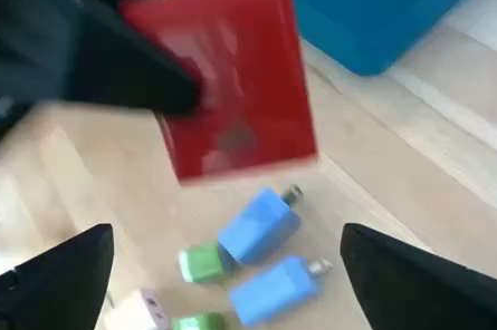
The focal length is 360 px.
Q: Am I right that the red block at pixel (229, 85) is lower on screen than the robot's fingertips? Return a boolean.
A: False.
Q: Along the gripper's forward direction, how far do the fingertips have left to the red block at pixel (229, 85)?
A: The fingertips would come level with the red block at pixel (229, 85) after a forward move of 0.5 cm.
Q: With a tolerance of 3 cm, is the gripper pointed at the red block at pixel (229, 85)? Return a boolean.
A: False
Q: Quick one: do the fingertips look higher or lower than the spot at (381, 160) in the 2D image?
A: The fingertips are lower in the 2D image.
